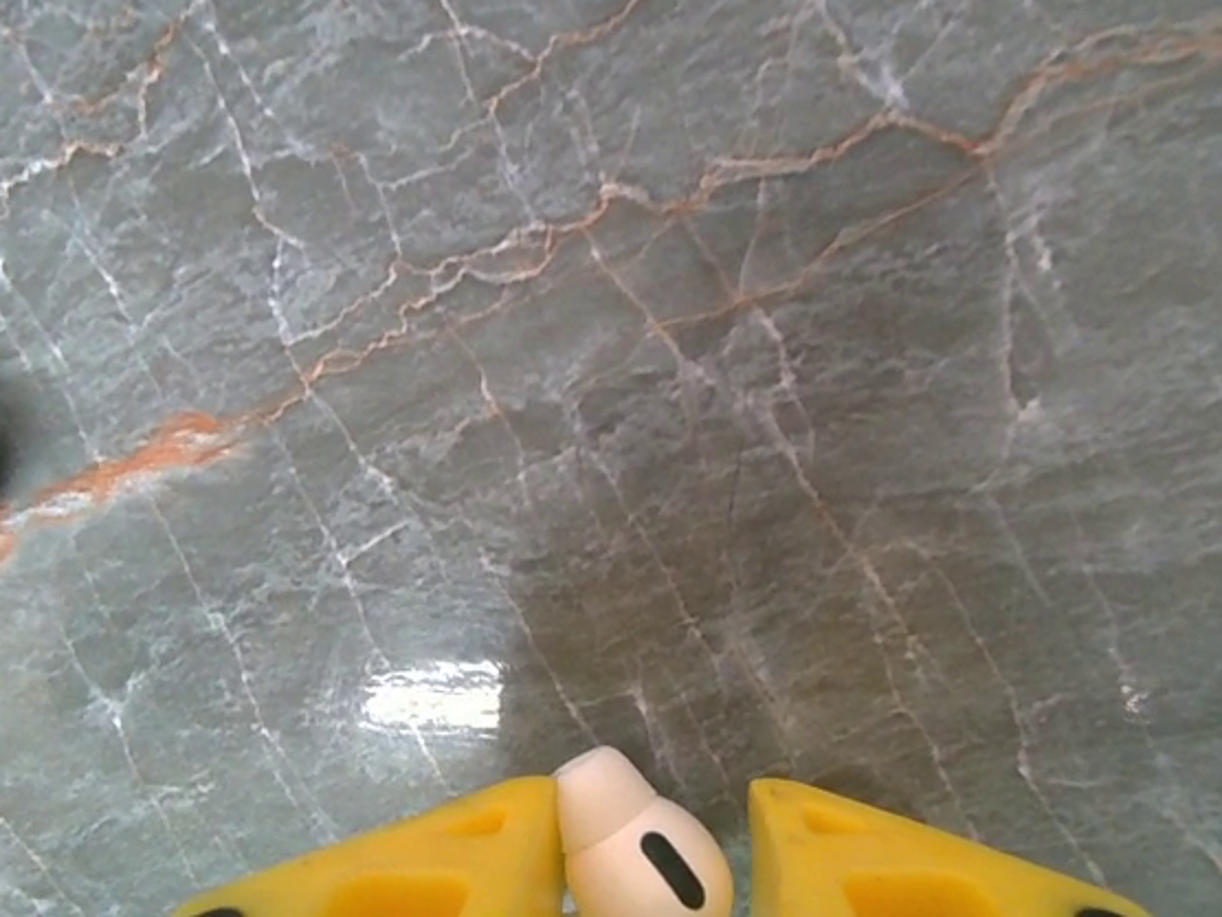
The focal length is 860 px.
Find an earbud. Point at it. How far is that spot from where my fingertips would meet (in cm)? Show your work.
Where the fingertips would meet: pixel (658, 815), depth: about 9.3 cm
Earbud: pixel (642, 871), depth: about 8.3 cm
Ahead = object depth - fingertip depth = 8.3 - 9.3 = -1.0 cm
Right of the fingertips: about -0.2 cm
Down from the fingertips: about 0.2 cm
Total distance = sqrt(ahead^2 + right^2 + down^2) = sqrt((-1.0)^2 + (-0.2)^2 + 0.2^2) = 1.0 cm
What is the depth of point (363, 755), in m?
0.10
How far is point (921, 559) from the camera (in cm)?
8.2
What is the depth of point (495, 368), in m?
0.09
